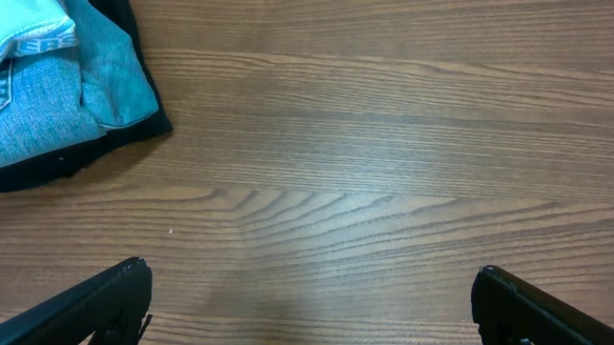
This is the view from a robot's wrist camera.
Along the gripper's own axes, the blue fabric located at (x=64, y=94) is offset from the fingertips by 17.8 centimeters left, 0.6 centimeters up and 16.6 centimeters forward.
